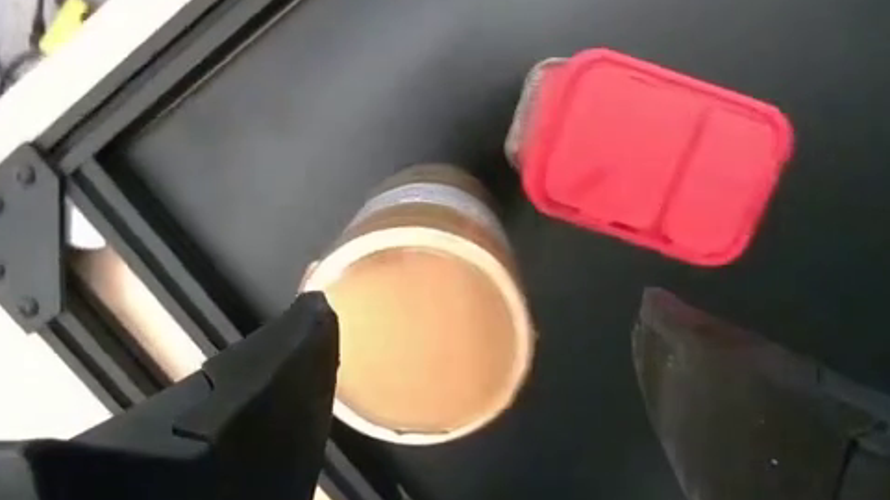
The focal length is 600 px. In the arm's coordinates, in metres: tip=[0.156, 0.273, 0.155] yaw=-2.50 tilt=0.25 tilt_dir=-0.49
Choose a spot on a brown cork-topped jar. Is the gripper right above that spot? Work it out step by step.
Brown cork-topped jar: pixel (424, 325)
Spot straight below the gripper: (488, 275)
Offset right in the image ≈ -0.016 m
Offset up in the image ≈ -0.014 m
Image right, in the arm's axes = (cos(yaw), sin(yaw)) = (cos(-2.50), sin(-2.50)) = (-0.801, -0.598)
Image up, in the arm's axes = (-sin(yaw), cos(yaw)) = (0.598, -0.801)
Move = offset right · image right + offset up · image up = -0.016 · (-0.801, -0.598) + (-0.014) · (0.598, -0.801) = (0.004, 0.021) m
Target = tip + move = (0.156, 0.273) + (0.004, 0.021) = (0.160, 0.294) m
Length of the move = √(0.004² + 0.021²) = 0.021 m
Lined up (within 0.02 m)? 0.021 ≥ 0.02, so no
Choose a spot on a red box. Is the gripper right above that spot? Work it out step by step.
Red box: pixel (655, 158)
Spot straight below the gripper: (488, 275)
Offset right in the image ≈ 0.047 m
Offset up in the image ≈ 0.028 m
Image right, in the arm's axes = (cos(yaw), sin(yaw)) = (cos(-2.50), sin(-2.50)) = (-0.801, -0.598)
Image up, in the arm's axes = (-sin(yaw), cos(yaw)) = (0.598, -0.801)
Move = offset right · image right + offset up · image up = 0.047 · (-0.801, -0.598) + 0.028 · (0.598, -0.801) = (-0.021, -0.051) m
Target = tip + move = (0.156, 0.273) + (-0.021, -0.051) = (0.135, 0.222) m
Length of the move = √((-0.021)² + (-0.051)²) = 0.055 m
Lined up (within 0.02 m)? 0.055 ≥ 0.02, so no
